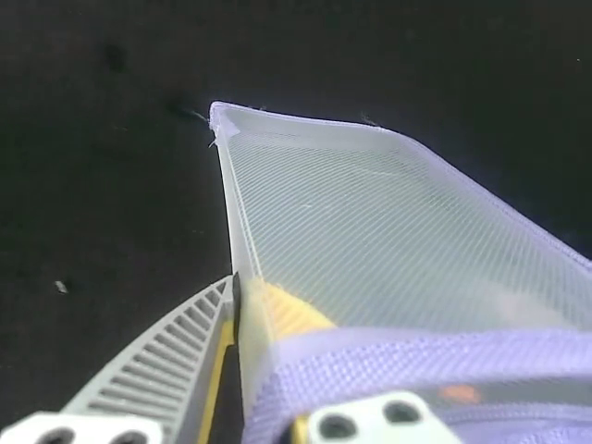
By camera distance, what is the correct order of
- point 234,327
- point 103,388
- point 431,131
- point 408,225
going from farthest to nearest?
point 431,131 > point 408,225 > point 234,327 > point 103,388

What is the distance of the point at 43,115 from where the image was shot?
248 millimetres

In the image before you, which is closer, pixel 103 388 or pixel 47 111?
pixel 103 388

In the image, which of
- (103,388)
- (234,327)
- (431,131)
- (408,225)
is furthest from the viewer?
(431,131)

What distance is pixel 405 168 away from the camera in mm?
266

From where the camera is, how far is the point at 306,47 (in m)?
0.273

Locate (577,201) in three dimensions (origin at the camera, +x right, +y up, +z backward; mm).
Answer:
(206, 10, -296)

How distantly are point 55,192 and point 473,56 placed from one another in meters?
0.282

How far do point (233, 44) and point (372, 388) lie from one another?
237 millimetres

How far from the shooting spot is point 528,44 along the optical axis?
0.964 ft

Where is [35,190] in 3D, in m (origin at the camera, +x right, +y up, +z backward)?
(-0.145, 0.015, -0.246)

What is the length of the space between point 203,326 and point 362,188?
0.161 metres

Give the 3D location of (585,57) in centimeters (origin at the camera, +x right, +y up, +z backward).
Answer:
(21.6, 11.3, -30.0)

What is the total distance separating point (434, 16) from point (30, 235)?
11.43 inches

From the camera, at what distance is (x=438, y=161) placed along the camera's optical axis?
0.912 feet

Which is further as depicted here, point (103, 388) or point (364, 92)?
point (364, 92)

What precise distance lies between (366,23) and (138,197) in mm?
186

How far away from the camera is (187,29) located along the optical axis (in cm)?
26.3

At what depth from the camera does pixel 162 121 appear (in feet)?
0.848

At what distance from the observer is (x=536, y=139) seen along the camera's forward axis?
0.294m

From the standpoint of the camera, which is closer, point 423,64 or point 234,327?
point 234,327

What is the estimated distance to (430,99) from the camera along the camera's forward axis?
28.4 cm

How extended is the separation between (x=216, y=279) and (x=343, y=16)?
18.9cm
